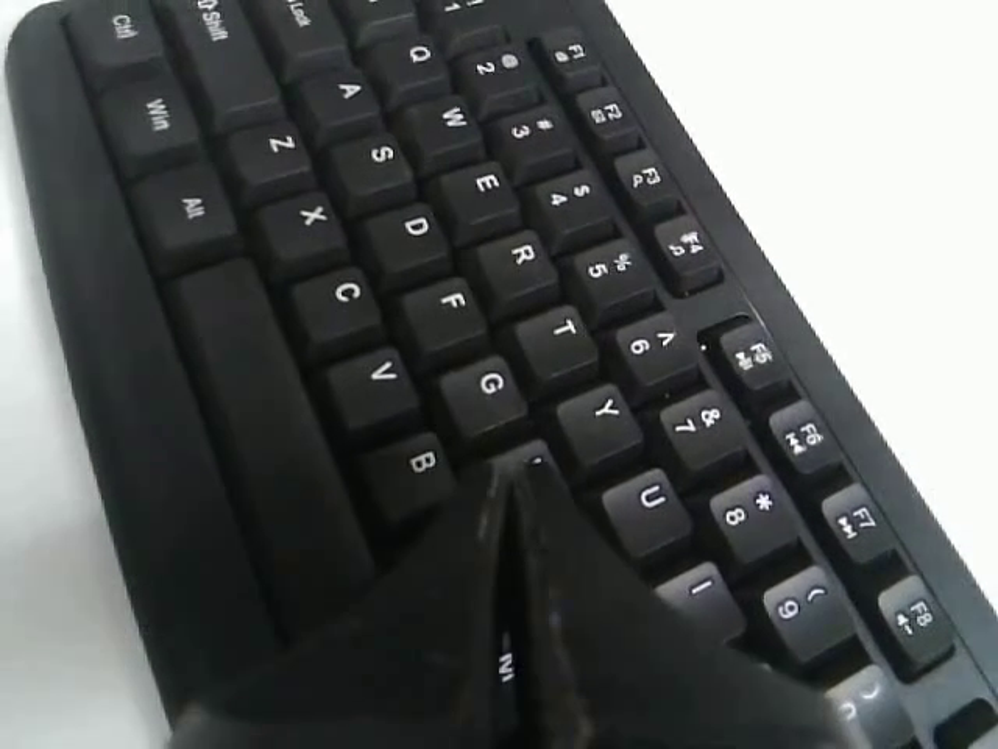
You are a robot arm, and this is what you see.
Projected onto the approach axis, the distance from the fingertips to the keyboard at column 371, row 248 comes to 5 centimeters.
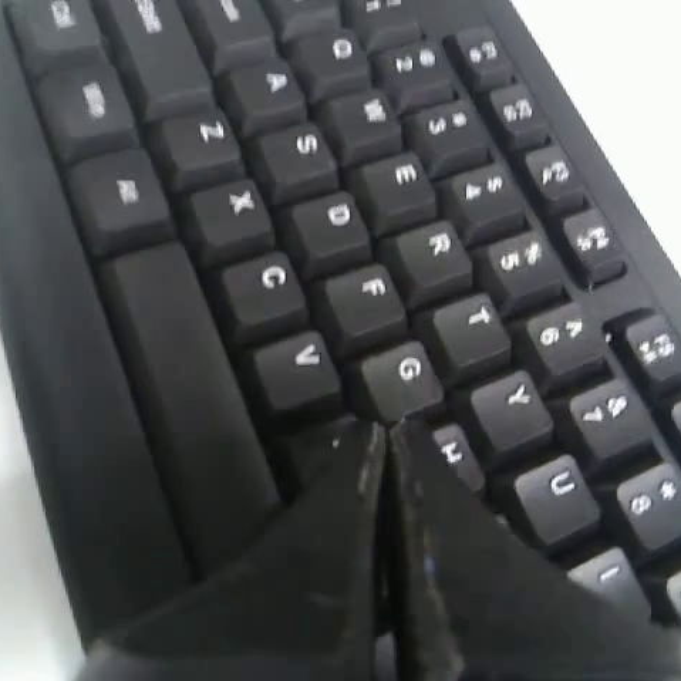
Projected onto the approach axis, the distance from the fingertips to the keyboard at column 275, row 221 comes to 5 centimeters.
